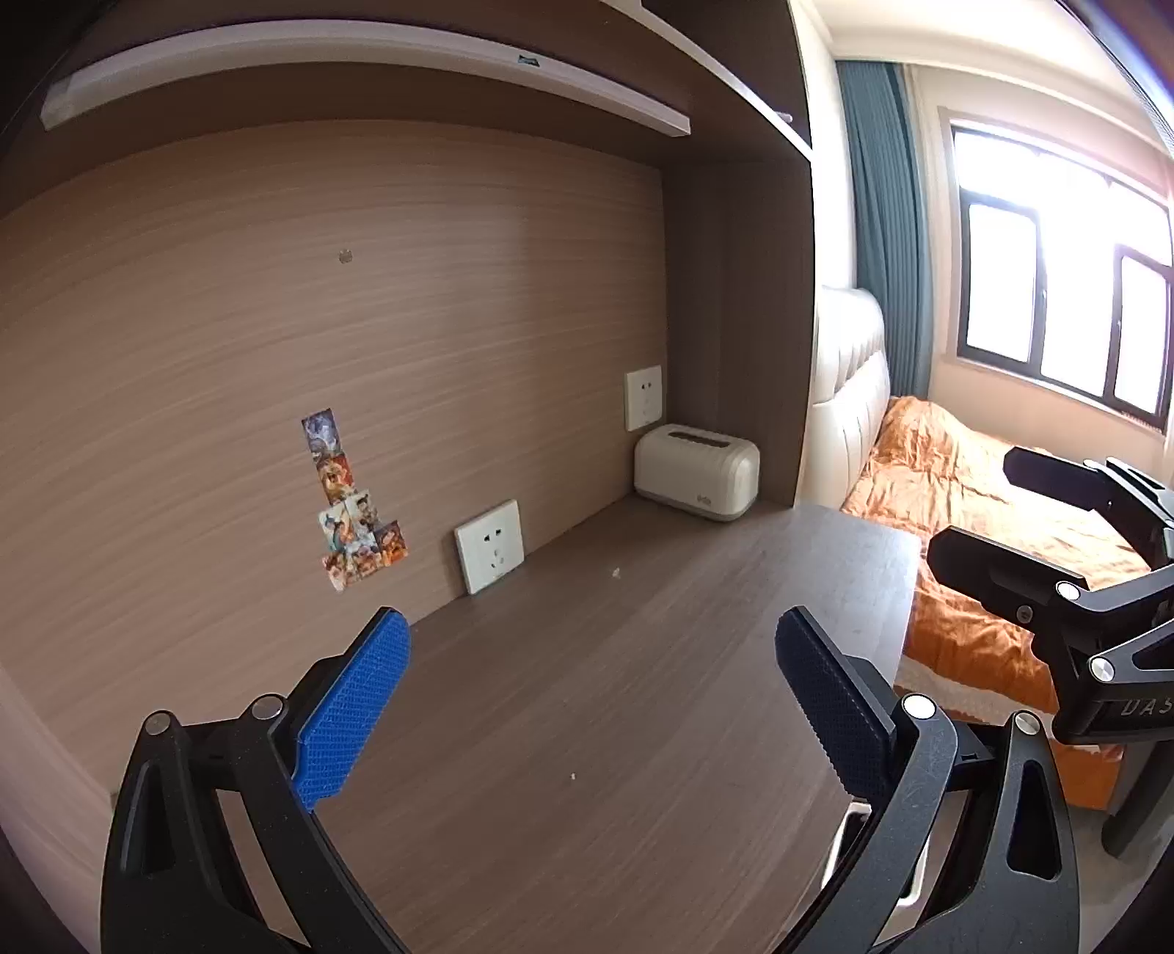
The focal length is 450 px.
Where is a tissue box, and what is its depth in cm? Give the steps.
Position in the image: (695, 473)
Endpoints: (634, 457), (758, 486)
Apparent size = √((758 - 634)² + (486 - 457)²) = 127 px
Real size ≈ 18.1 cm
Depth = focal length · real size / apparent size = 450 · 18.1 / 127 = 64.1 cm
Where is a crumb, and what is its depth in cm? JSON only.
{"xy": [572, 777], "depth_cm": 28.5}
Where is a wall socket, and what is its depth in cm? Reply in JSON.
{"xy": [489, 545], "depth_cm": 48.7}
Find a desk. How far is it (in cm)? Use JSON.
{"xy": [588, 661], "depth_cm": 39.4}
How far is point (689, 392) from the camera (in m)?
0.672
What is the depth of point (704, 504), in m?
0.597
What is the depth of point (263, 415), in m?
0.278
